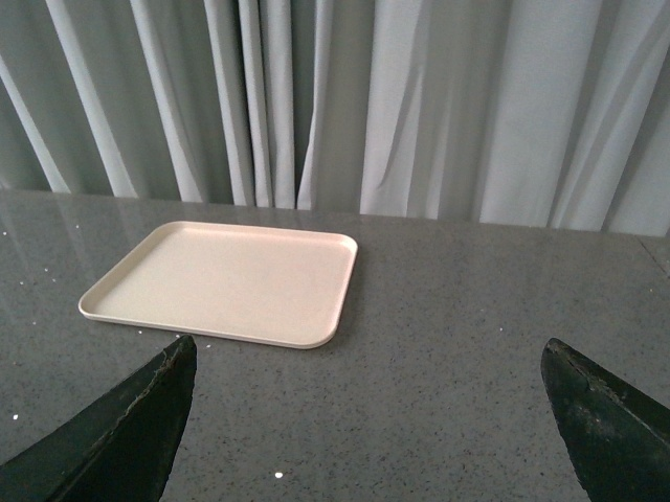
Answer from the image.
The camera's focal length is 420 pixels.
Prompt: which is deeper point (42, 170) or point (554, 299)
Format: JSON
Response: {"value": "point (42, 170)"}

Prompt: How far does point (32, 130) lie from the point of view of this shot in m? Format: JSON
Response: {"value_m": 0.721}

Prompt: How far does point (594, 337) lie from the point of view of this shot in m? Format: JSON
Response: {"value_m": 0.447}

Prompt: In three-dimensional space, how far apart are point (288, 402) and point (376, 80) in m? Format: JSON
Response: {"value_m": 0.427}

